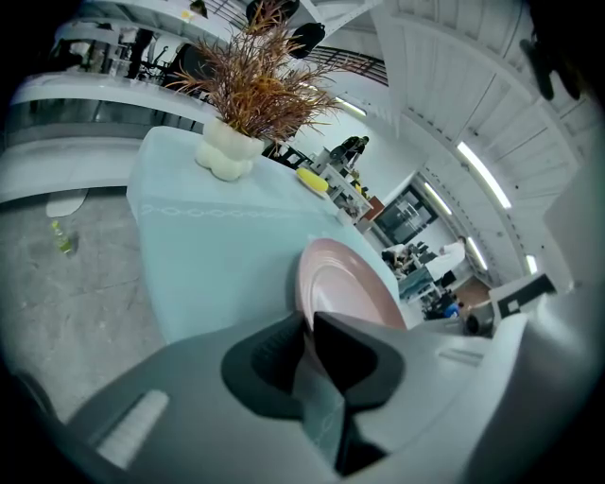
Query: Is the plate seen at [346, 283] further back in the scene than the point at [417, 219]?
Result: No.
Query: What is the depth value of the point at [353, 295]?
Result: 0.21 m.
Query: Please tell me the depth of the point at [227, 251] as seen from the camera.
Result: 0.14 m.
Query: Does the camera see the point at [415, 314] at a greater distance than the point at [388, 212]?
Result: No.
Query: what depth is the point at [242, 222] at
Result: 0.18 m.
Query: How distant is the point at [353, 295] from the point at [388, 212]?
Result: 5.13 m.
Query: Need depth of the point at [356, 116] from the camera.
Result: 3.39 m.
